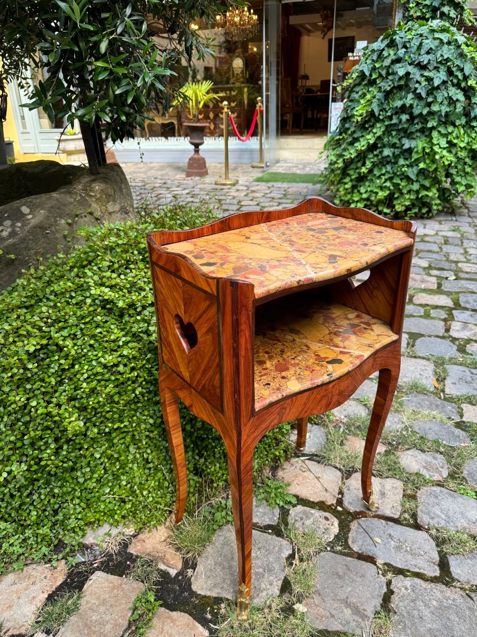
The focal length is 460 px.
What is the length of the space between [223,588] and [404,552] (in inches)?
29.3

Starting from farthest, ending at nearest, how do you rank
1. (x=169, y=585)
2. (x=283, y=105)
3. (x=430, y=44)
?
(x=283, y=105)
(x=430, y=44)
(x=169, y=585)

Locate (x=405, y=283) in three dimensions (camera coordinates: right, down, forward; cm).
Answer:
(63, -13, 171)

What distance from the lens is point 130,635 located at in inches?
60.8

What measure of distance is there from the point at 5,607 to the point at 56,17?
2379 mm

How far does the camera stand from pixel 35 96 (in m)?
2.19

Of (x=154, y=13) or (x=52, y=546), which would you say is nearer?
(x=52, y=546)

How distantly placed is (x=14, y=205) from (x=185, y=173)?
7722 mm

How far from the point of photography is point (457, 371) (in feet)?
9.96

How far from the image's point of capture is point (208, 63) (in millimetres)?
10898

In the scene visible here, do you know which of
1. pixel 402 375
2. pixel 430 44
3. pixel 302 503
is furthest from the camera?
pixel 430 44

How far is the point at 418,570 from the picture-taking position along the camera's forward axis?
1.77 meters

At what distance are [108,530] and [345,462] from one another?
3.83 feet

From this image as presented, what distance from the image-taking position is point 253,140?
36.3 ft

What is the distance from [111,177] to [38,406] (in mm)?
2043

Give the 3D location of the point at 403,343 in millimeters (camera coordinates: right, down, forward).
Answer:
(1210, 185, 3346)

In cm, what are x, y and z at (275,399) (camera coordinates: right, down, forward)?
(11, 24, 136)

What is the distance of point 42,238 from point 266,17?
32.0 ft

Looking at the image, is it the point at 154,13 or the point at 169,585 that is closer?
the point at 169,585

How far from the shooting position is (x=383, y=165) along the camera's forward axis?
5.69 m

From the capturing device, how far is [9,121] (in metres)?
11.3

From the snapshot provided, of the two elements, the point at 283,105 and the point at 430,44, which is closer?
the point at 430,44

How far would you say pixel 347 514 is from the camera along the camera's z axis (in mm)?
2027
